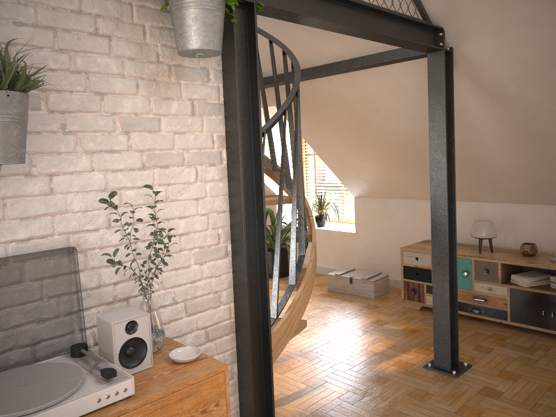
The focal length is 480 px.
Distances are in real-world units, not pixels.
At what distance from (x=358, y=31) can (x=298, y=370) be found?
2.51 metres

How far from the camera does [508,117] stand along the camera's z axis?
12.5ft

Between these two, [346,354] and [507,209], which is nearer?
[346,354]

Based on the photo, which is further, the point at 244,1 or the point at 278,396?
the point at 278,396

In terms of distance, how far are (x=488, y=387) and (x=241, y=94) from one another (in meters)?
2.67

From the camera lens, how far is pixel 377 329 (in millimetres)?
4481

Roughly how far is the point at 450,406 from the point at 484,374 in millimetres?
566

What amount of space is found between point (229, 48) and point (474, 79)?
230 cm

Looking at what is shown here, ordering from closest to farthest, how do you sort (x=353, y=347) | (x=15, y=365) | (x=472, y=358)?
(x=15, y=365) → (x=472, y=358) → (x=353, y=347)

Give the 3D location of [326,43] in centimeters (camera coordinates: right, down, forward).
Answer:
(41, -120, 401)

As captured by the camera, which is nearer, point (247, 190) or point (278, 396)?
point (247, 190)

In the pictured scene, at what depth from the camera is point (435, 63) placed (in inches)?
136

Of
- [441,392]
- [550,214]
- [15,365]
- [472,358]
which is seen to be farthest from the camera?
[550,214]

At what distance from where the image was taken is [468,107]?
392 cm

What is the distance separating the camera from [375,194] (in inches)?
231

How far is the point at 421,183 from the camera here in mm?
5199

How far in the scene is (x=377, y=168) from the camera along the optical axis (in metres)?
5.34

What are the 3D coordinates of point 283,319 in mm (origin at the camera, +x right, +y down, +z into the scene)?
(31, 722, 2641)

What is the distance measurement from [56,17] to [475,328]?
13.8 feet

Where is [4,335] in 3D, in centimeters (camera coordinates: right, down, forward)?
(-88, 47, 154)

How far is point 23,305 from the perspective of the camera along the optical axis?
1.58 metres

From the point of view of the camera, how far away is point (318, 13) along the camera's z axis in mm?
2545

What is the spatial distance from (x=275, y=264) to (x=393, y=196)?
334cm
